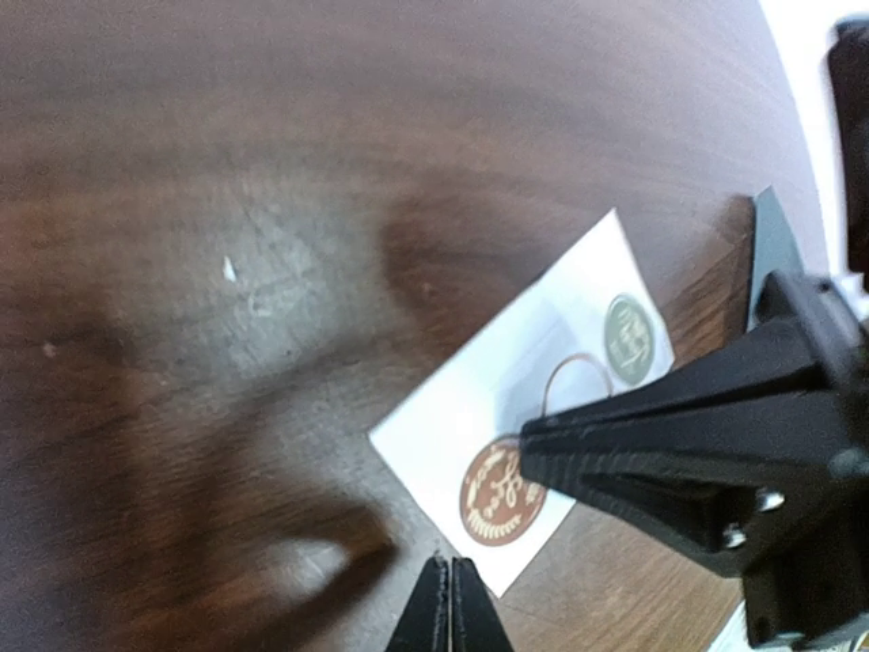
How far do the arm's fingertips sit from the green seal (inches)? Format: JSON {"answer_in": 4}
